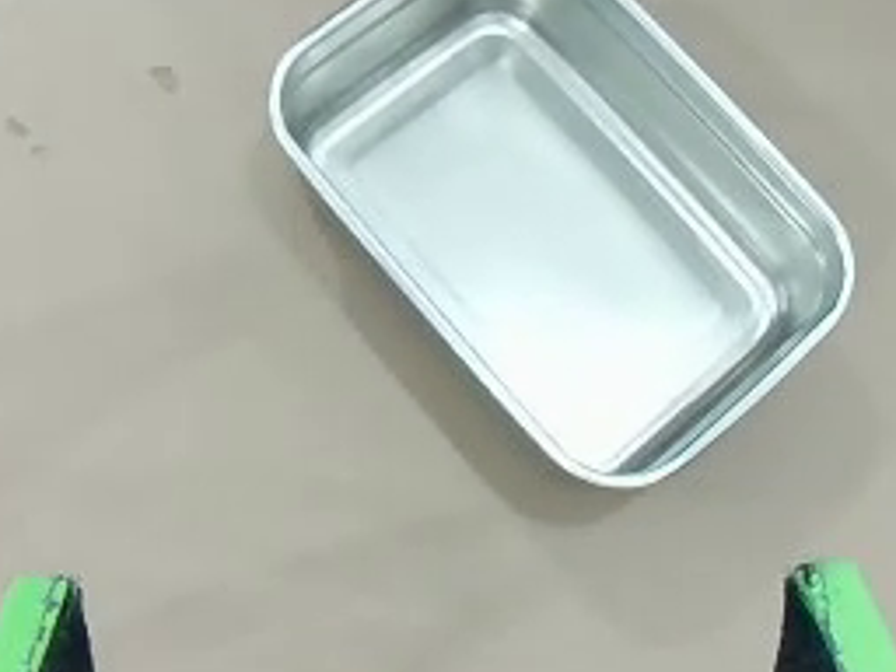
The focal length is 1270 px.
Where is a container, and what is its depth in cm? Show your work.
Location: (586, 218)
Endpoints: (424, 314), (699, 70)
Span in the image = sqrt((699 - 424)^2 + (314 - 70)^2) = 368 px
Actual span ≈ 12.8 cm
Depth = focal length * actual span / span in the image = 1270 * 12.8 / 368 = 44.2 cm
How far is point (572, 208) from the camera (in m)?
0.459
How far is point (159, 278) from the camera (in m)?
0.444
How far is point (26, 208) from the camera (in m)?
0.450
